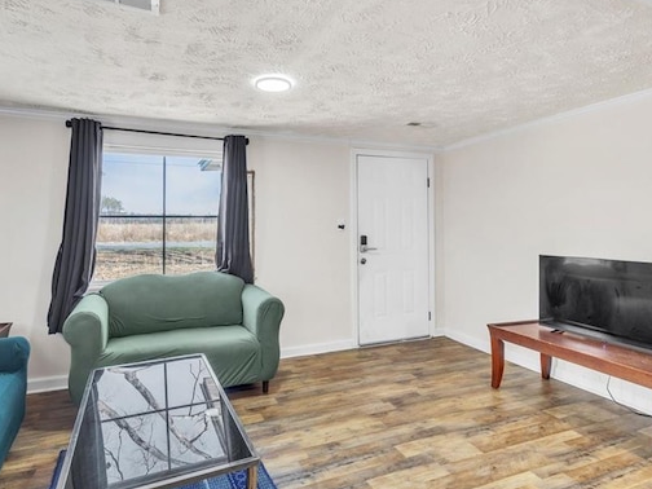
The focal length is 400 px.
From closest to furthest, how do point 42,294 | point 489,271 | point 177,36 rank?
1. point 177,36
2. point 42,294
3. point 489,271

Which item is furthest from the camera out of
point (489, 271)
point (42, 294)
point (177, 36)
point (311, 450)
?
point (489, 271)

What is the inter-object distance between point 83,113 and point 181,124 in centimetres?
76

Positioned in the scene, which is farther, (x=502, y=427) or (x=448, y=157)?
(x=448, y=157)

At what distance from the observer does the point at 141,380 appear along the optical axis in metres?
2.23

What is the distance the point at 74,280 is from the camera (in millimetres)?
3058

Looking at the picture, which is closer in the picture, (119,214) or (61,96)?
(61,96)

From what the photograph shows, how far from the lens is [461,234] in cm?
445

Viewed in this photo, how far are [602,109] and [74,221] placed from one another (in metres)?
4.12

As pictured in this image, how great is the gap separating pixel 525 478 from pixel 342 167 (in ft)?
9.89

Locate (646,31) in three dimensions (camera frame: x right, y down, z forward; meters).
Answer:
(1.50, -1.00, 1.91)

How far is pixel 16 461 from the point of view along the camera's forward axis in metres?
2.14

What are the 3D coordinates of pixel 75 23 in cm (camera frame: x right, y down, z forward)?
(-113, -100, 174)

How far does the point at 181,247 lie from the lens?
3.64 m

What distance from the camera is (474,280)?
14.0 feet

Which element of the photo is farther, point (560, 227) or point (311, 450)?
point (560, 227)

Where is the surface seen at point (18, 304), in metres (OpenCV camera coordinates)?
(-2.42, 0.47, 3.06)

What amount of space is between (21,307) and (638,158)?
4697mm

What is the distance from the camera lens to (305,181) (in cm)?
404

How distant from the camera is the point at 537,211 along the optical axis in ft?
11.7

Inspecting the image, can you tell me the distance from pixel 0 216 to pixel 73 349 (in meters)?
1.35

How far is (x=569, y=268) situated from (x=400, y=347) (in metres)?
1.89

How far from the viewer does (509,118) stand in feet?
11.2
